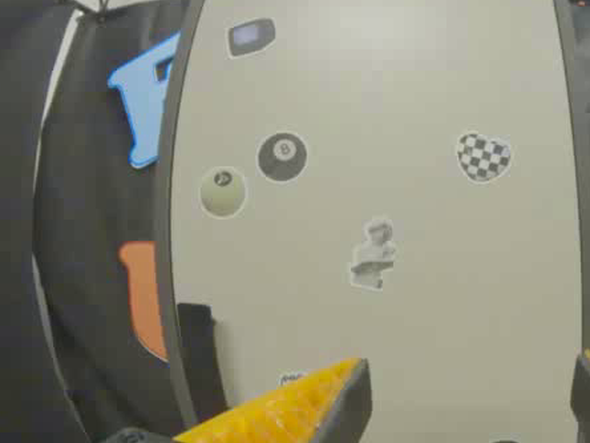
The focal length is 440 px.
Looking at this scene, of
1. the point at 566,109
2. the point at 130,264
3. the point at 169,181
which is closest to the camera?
the point at 566,109

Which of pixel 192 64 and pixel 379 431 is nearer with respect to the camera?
pixel 379 431

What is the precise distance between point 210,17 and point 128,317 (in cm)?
94.3

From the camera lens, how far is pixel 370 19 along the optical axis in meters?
0.36

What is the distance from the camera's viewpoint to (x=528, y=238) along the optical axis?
31.1 cm

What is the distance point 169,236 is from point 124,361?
35.61 inches

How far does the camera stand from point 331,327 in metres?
0.35

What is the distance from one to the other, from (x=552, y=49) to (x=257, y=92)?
27.2 centimetres

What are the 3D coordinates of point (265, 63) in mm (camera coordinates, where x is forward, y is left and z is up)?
(378, 37, 162)

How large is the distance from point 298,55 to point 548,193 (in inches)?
10.28

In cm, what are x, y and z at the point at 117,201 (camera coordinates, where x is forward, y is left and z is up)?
(115.9, 51.1, 5.5)

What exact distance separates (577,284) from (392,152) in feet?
0.66

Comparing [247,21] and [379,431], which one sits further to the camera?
[247,21]

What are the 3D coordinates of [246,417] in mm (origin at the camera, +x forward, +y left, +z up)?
(116, 19, -63)

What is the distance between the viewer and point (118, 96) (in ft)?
3.86

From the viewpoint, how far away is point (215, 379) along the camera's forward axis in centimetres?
35.2

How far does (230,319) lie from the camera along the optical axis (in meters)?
0.37

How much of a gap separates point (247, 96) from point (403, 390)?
317mm

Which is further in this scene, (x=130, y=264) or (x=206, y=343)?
(x=130, y=264)

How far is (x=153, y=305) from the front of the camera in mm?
1074

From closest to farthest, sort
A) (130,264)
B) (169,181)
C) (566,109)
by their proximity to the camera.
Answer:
(566,109) → (169,181) → (130,264)

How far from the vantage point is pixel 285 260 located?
0.36 meters

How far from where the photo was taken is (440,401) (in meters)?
0.32
